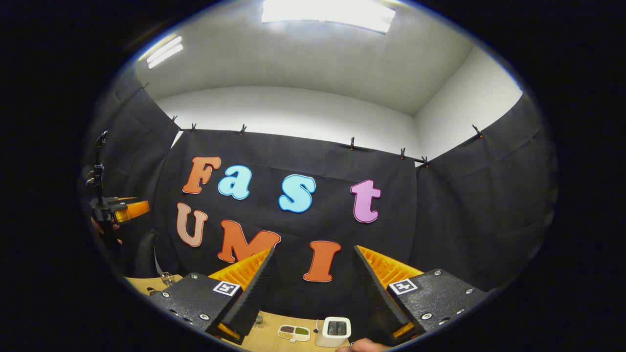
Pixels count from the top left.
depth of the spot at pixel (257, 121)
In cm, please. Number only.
192.0

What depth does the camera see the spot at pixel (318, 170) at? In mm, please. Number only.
801

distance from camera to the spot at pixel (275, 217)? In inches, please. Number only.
29.0

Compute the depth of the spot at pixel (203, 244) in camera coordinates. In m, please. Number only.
0.732

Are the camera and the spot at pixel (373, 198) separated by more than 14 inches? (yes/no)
yes

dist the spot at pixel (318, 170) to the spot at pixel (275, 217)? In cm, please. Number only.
33.5

